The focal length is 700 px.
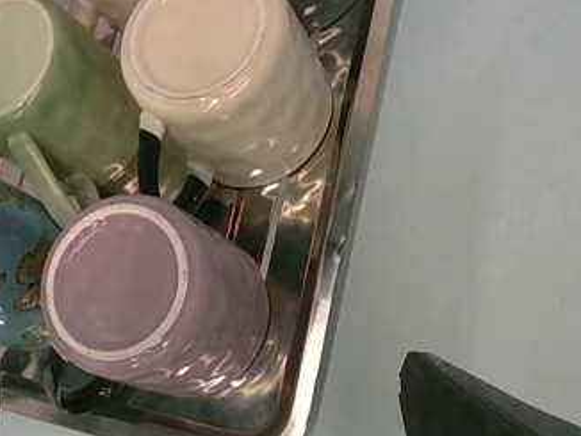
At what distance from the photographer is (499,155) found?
13.93 inches

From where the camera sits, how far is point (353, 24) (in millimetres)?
394

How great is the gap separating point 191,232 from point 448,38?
7.01 inches

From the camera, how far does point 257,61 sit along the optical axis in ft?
1.001

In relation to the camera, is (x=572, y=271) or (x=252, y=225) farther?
(x=252, y=225)

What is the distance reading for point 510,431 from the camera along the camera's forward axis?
100 millimetres

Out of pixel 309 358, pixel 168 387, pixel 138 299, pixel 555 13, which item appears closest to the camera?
pixel 138 299

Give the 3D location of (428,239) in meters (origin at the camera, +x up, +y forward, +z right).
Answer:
(-0.011, 0.350, 0.066)

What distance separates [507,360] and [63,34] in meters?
0.262

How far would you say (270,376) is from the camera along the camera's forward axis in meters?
0.348

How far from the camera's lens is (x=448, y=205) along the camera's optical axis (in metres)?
0.353

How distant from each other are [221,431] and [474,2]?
255 millimetres

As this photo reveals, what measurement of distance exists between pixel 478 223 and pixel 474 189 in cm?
1.7

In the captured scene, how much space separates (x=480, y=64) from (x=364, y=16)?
0.219 ft

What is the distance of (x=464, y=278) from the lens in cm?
34.0

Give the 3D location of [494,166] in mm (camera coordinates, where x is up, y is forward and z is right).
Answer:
(24, 353, 97)

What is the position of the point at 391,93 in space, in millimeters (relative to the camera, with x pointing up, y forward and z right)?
(64, 379, 51)

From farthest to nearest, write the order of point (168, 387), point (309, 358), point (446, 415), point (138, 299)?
point (309, 358) > point (168, 387) > point (138, 299) > point (446, 415)

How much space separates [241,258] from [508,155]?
0.450 feet

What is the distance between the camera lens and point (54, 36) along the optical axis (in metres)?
0.340

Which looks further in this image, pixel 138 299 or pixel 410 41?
pixel 410 41

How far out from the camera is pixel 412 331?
1.111 feet

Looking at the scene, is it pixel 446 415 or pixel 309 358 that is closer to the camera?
pixel 446 415
